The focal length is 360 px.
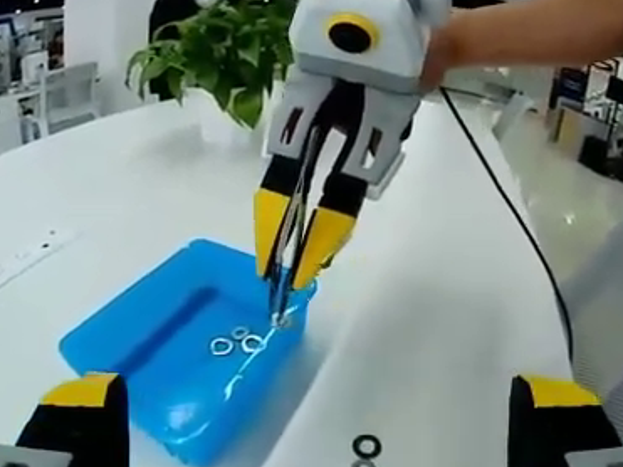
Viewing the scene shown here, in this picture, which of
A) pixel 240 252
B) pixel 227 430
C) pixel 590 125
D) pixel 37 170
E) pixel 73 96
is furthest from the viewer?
pixel 590 125

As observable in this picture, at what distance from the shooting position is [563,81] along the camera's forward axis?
4.262 metres

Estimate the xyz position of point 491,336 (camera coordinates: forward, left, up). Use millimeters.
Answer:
(296, -170, -100)

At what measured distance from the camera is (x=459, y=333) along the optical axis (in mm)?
301

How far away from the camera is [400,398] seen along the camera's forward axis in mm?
239

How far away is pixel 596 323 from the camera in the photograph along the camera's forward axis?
0.280 m

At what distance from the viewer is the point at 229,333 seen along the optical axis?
0.934 feet

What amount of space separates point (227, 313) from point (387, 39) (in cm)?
25.2

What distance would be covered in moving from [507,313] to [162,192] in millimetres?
500

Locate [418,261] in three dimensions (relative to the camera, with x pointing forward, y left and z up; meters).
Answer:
(0.403, -0.126, -0.033)

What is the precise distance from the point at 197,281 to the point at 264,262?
0.149 m

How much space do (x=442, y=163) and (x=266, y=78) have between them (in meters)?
0.424

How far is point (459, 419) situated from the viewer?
0.221m

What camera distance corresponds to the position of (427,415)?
0.226 metres

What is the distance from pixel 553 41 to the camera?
8.26 inches

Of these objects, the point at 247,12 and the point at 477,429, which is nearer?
the point at 477,429

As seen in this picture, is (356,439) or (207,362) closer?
(356,439)
